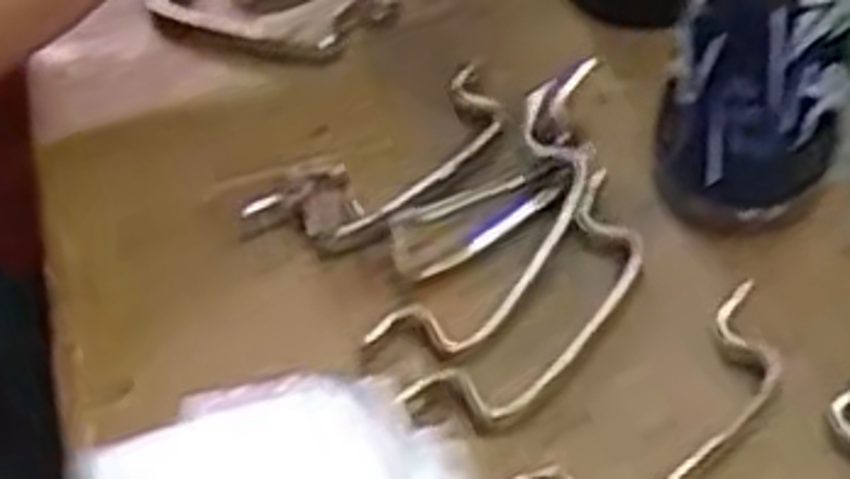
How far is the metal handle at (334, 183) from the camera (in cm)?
61.0
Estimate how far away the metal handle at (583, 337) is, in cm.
56.0
